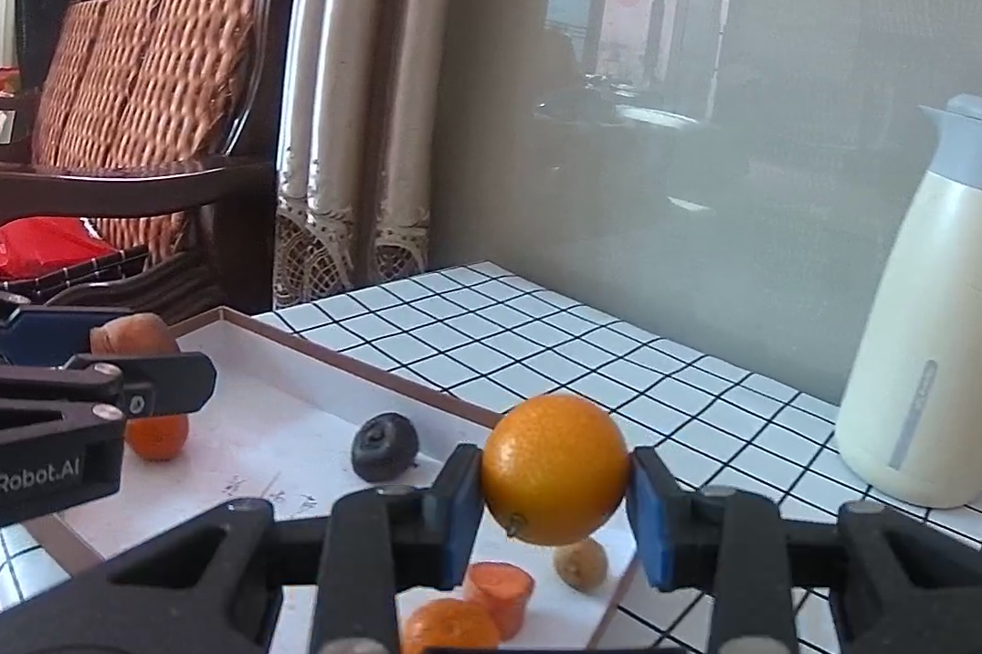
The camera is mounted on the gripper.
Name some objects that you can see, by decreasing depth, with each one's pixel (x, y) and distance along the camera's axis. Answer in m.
black round object: [386, 445], 0.369 m
orange carrot piece: [504, 590], 0.279 m

